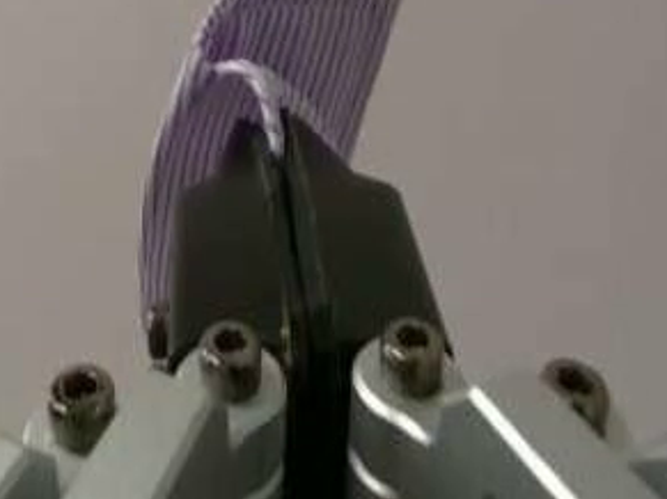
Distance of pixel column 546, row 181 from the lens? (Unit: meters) The depth is 0.603 m.
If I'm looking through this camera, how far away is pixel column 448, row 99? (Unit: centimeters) The camera is 62.0 cm from pixel column 448, row 99.
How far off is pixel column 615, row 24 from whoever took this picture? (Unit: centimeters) Roughly 56.0 cm from the viewpoint.
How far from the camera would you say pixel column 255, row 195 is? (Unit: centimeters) Around 12.5 cm.
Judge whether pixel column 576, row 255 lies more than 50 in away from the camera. No.
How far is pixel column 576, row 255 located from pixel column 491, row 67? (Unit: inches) Estimated: 4.9 in.
